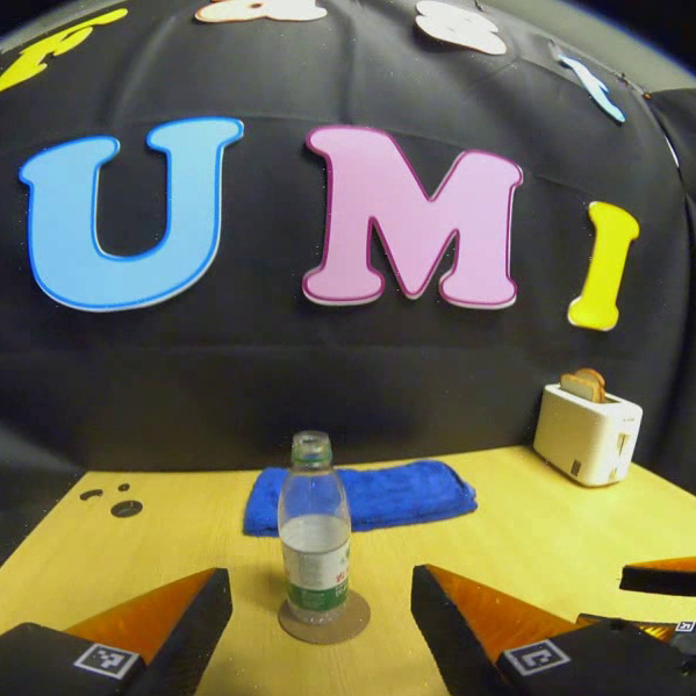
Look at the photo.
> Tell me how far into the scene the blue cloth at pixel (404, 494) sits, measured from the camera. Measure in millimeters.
I'd say 525 millimeters.
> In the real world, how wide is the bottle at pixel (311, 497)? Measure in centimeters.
5.8 centimeters
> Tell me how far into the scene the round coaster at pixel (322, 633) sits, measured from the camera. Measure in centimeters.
Estimated at 30.6 centimeters.
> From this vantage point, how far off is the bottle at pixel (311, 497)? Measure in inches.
It's about 10.7 inches away.
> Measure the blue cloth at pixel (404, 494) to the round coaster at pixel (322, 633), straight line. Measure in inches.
That's roughly 10.9 inches.
